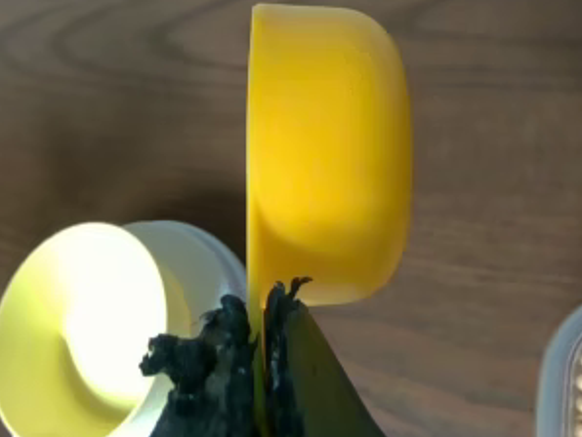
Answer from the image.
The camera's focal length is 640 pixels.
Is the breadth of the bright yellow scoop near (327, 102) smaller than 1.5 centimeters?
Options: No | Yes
No
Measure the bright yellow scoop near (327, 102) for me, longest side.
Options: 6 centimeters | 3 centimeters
6 centimeters
